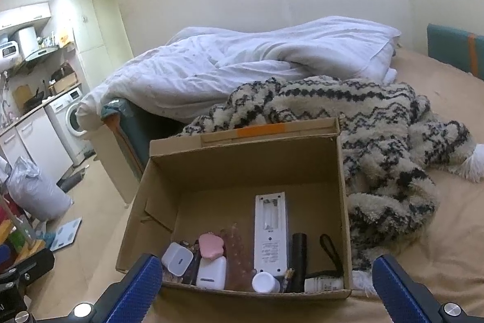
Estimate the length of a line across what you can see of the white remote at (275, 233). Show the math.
Actual size ≈ 4.6 cm
Edges: (254, 233), (287, 234)
Size in pixels = √((287 - 254)² + (234 - 233)²) = 33 px
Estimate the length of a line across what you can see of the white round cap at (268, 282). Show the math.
Actual size ≈ 3.2 cm
Edges: (251, 282), (279, 282)
Size in pixels = 279 - 251 = 28 px
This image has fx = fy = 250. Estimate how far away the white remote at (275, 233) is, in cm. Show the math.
Depth = focal length × actual size / size in pixels = 250 × 4.6 / 33 = 34.8 cm
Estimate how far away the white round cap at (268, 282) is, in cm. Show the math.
Depth = focal length × actual size / size in pixels = 250 × 3.2 / 28 = 28.6 cm
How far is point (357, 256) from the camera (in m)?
0.304
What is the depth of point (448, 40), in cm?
94.9
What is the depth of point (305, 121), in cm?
47.5
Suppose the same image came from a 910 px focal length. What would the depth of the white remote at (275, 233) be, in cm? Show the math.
Depth = focal length × actual size / size in pixels = 910 × 4.6 / 33 = 126.8 cm
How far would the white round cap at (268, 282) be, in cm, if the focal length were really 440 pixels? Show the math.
Depth = focal length × actual size / size in pixels = 440 × 3.2 / 28 = 50.3 cm
